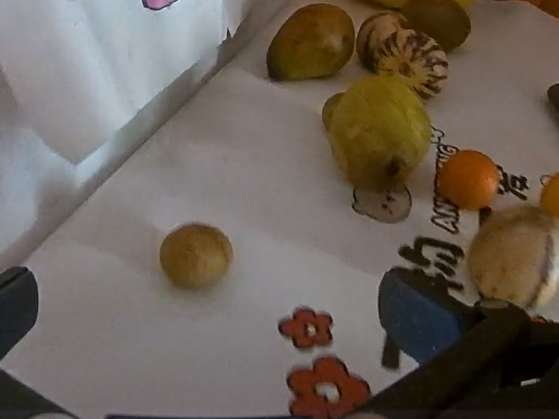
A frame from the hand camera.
Does the small round brown-green fruit at (197, 253) have to move farther from or closer to the camera to get to the brown-green oval fruit at (437, 15)?
[a] farther
[b] closer
Answer: [a] farther
Along the horizontal axis of the image, is the brown-green oval fruit at (437, 15) left or right of the small round brown-green fruit at (197, 253)?
[a] right
[b] left
Answer: [a] right
Is the brown-green oval fruit at (437, 15) down or up from the small round brown-green fruit at (197, 253) as it appears in the image?
[a] down
[b] up
Answer: [b] up
With the gripper camera view in mind, would the small round brown-green fruit at (197, 253) be wider than 5 cm?
[a] Yes
[b] No
Answer: [b] No
